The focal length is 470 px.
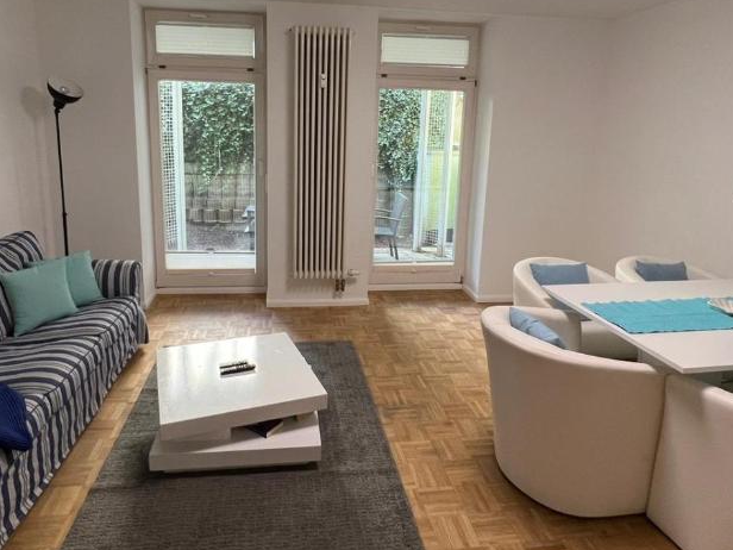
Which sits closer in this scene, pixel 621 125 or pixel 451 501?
pixel 451 501

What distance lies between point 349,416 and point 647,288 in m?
1.73

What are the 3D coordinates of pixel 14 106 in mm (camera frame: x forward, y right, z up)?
(3066, -2480, 1191)

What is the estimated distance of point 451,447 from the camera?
100 inches

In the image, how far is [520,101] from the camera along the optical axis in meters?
4.06

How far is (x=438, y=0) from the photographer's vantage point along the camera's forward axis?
11.0ft

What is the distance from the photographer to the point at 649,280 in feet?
10.1

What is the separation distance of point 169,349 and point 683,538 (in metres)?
2.46

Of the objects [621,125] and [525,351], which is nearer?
[525,351]

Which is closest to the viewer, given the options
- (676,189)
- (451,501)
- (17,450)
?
(17,450)

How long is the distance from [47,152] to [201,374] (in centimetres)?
244

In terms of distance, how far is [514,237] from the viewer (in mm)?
4436

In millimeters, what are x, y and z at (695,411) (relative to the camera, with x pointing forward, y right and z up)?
(1841, 1159, -461)

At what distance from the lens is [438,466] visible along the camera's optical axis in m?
2.41

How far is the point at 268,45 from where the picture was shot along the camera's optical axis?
11.7 feet

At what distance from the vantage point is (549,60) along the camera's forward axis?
13.1 ft

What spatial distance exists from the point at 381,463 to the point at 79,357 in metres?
1.55

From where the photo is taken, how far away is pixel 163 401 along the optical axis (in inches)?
87.8

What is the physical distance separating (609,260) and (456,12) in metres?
2.50

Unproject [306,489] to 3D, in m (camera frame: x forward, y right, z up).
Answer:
(2.19, -0.27, -0.91)

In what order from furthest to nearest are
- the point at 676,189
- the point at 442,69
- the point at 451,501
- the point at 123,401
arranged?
the point at 442,69 → the point at 676,189 → the point at 123,401 → the point at 451,501

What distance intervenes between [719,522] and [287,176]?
3314 mm

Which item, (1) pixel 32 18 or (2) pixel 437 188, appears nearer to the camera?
(1) pixel 32 18
